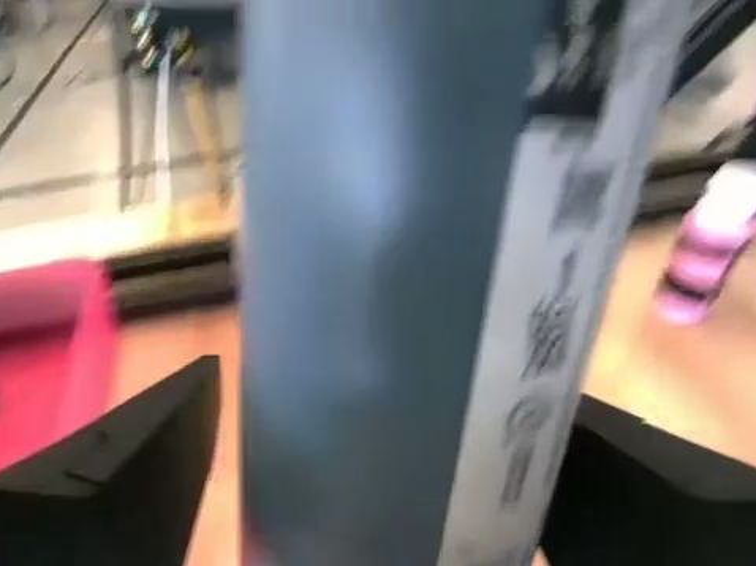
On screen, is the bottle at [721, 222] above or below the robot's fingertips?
above

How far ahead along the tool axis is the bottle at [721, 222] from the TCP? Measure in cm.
19.9 cm

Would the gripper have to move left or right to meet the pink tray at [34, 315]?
left

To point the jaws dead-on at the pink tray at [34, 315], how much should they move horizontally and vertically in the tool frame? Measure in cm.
21.4 cm to the left, 9.2 cm down

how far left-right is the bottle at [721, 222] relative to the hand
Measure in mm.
234 mm to the right

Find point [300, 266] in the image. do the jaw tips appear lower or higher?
lower

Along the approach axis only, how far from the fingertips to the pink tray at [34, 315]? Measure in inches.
9.9 in

